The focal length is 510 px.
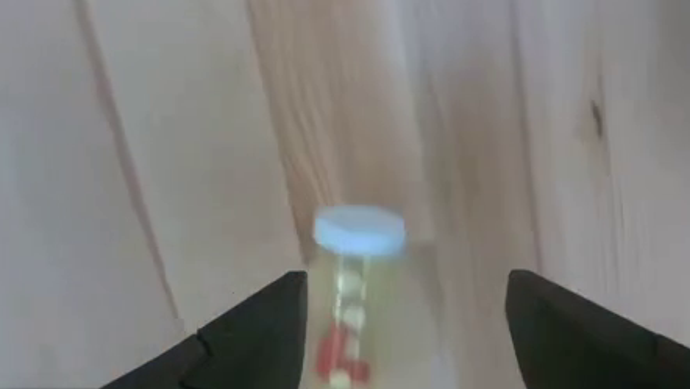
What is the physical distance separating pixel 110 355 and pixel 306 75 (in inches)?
4.32

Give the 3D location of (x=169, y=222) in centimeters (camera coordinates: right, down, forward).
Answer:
(-5.4, 0.9, 15.7)

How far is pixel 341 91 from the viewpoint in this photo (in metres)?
0.151

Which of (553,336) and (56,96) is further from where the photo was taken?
(56,96)

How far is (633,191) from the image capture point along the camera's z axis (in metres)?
0.163

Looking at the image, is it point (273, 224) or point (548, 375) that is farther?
point (273, 224)

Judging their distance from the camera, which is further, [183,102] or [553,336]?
[183,102]

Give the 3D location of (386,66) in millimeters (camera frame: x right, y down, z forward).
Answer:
(12, -38, 150)

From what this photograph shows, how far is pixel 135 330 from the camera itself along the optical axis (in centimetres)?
16.4

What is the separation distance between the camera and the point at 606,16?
0.494 feet

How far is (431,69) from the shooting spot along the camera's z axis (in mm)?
151

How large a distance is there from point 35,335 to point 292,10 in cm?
12.9

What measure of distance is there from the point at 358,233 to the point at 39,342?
0.355ft

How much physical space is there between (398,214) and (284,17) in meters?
0.068

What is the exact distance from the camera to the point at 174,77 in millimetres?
148

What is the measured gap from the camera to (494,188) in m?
0.160

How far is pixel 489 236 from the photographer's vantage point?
16.4 centimetres

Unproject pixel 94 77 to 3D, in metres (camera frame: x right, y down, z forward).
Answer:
(-0.071, -0.033, 0.147)

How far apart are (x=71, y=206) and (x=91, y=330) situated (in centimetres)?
4.1

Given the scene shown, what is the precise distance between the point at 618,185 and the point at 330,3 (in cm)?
10.8

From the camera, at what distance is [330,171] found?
0.156 meters
